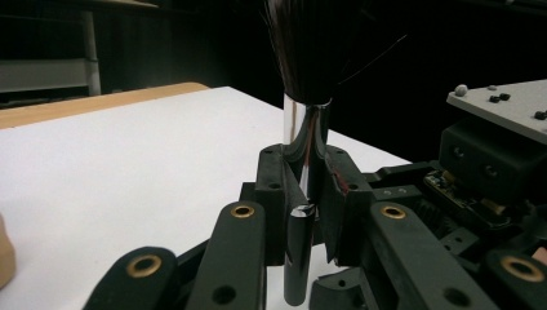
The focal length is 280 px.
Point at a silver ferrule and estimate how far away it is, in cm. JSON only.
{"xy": [306, 118], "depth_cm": 8.3}
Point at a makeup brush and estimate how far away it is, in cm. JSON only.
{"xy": [312, 25], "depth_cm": 6.5}
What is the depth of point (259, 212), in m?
0.070
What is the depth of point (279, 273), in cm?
23.9
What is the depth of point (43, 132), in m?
0.336
